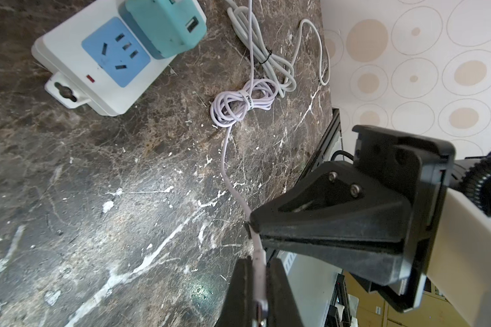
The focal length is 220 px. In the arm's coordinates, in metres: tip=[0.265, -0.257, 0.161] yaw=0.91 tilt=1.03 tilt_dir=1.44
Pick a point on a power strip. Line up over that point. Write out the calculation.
Power strip: pixel (58, 48)
Going straight down, the gripper lands at: (105, 207)
Error right in the picture ≈ -0.036 m
Error up in the picture ≈ 0.102 m
Picture right, in the arm's axes = (cos(yaw), sin(yaw)) = (cos(0.91), sin(0.91)) = (0.614, 0.790)
Picture up, in the arm's axes = (-sin(yaw), cos(yaw)) = (-0.790, 0.614)
Move = error right × picture right + error up × picture up = -0.036 × (0.614, 0.790) + 0.102 × (-0.790, 0.614) = (-0.103, 0.034) m
New position = tip + move = (0.265, -0.257) + (-0.103, 0.034) = (0.162, -0.223) m
Distance to move = √((-0.103)² + 0.034²) = 0.108 m
Lined up to begin with (within 0.02 m)? 0.108 ≥ 0.02, so no
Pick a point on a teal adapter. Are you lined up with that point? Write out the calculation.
Teal adapter: pixel (166, 18)
Going straight down, the gripper lands at: (105, 207)
Error right in the picture ≈ 0.006 m
Error up in the picture ≈ 0.124 m
Picture right, in the arm's axes = (cos(yaw), sin(yaw)) = (cos(0.91), sin(0.91)) = (0.614, 0.790)
Picture up, in the arm's axes = (-sin(yaw), cos(yaw)) = (-0.790, 0.614)
Move = error right × picture right + error up × picture up = 0.006 × (0.614, 0.790) + 0.124 × (-0.790, 0.614) = (-0.094, 0.081) m
New position = tip + move = (0.265, -0.257) + (-0.094, 0.081) = (0.171, -0.176) m
Distance to move = √((-0.094)² + 0.081²) = 0.124 m
Lined up (within 0.02 m)? 0.124 ≥ 0.02, so no
